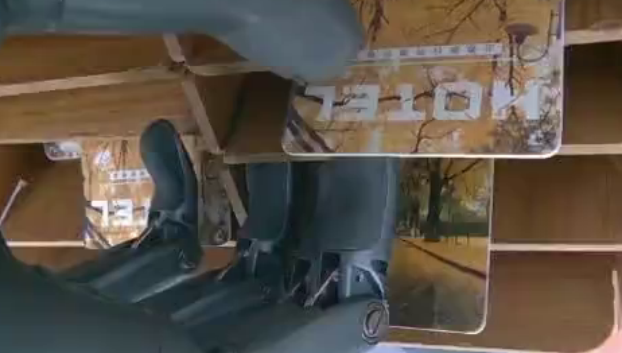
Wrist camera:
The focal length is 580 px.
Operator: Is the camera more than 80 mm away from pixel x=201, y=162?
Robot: yep
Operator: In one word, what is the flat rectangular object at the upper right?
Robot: Card
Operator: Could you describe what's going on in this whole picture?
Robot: A dark robotic hand reaches in front of a wooden rack divided into compartments. Several cards with yellow autumn tree scenes are in view, and the lettering HOTEL on the nearest one appears upside down.
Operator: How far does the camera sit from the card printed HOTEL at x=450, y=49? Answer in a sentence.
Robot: It's about 126 mm away.
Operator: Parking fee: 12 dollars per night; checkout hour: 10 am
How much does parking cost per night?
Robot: Parking costs 12 dollars per night.
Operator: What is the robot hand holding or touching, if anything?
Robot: A card printed HOTEL
